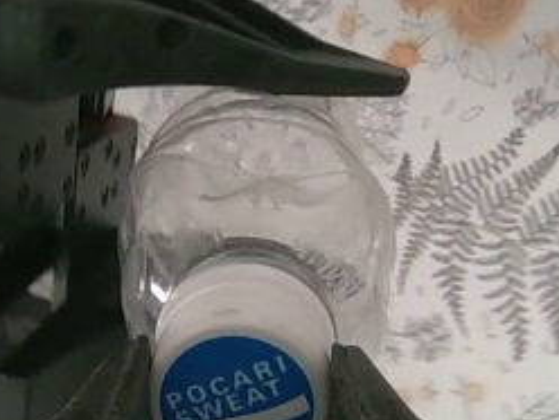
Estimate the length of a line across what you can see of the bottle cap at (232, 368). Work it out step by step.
Physical size ≈ 2.7 cm
Edges: (154, 360), (326, 379)
Size in pixels = √((326 − 154)² + (379 − 360)²) = 173 px
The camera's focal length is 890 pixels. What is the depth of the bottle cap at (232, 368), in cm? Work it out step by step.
Depth = focal length × physical size ÷ size in pixels = 890 × 2.7 ÷ 173 = 13.9 cm
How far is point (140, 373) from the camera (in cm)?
13.4
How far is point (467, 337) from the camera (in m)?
0.417
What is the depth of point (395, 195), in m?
0.455
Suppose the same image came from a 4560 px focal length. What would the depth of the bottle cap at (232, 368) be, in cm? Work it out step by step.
Depth = focal length × physical size ÷ size in pixels = 4560 × 2.7 ÷ 173 = 71.2 cm
